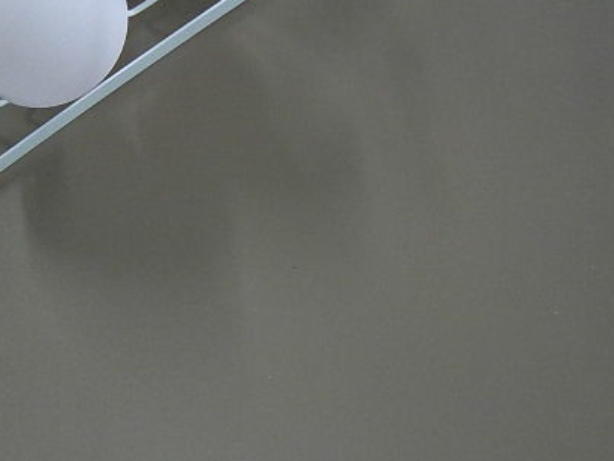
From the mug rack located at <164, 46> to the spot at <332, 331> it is 180mm.
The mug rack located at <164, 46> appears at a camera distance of 387mm.
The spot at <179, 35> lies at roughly 385mm from the camera.
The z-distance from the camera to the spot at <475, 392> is 367mm.
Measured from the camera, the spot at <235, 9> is 389mm away.
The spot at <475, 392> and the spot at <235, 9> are 244mm apart.
